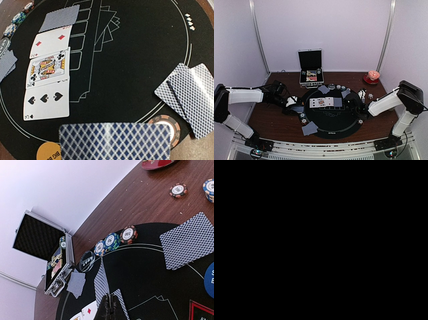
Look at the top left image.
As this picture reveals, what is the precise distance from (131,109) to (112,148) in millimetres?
114

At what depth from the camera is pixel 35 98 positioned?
0.696 ft

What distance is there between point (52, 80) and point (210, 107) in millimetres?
223

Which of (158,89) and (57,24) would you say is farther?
(57,24)

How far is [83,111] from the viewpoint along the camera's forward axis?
0.186 metres

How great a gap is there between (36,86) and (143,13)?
0.216 metres

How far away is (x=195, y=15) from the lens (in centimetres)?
21.2

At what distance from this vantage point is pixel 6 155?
18.7 centimetres

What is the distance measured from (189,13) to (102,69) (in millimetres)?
185

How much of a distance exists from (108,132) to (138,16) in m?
0.223

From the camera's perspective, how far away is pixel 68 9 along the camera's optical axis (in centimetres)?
28.9

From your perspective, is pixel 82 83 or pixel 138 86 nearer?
pixel 138 86

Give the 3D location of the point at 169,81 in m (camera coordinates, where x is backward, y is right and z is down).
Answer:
(-0.168, 0.076, 0.001)

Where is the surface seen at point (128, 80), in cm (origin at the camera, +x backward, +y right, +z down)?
(-18.9, 2.8, 0.1)

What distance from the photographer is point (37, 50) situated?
0.256 meters

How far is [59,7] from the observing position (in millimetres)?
303

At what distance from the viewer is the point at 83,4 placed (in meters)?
0.284

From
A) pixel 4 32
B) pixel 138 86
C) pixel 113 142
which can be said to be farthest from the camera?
pixel 4 32

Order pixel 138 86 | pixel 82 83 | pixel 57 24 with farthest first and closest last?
pixel 57 24 > pixel 82 83 > pixel 138 86

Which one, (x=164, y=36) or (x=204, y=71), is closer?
(x=204, y=71)

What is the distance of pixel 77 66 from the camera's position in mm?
217

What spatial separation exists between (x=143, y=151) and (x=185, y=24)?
0.225 meters

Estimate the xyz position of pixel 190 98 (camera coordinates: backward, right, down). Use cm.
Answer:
(-15.4, 9.9, 2.0)
